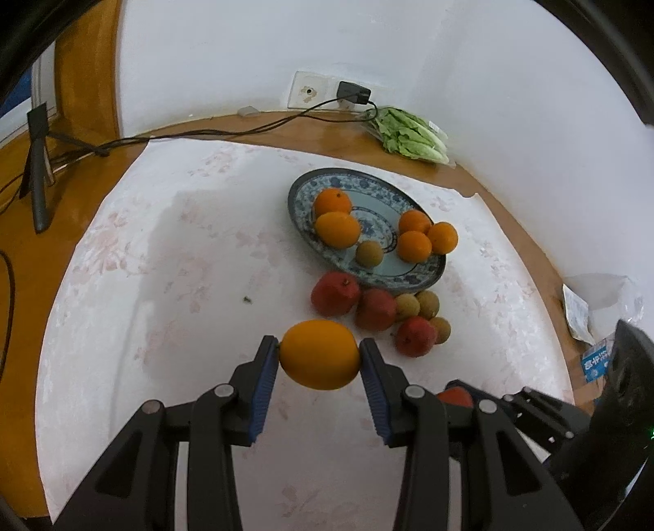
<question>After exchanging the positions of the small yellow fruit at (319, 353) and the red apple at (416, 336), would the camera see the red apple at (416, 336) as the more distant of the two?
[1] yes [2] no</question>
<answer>2</answer>
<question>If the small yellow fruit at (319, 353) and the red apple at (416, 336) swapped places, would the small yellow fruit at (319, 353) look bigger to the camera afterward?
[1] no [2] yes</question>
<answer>1</answer>
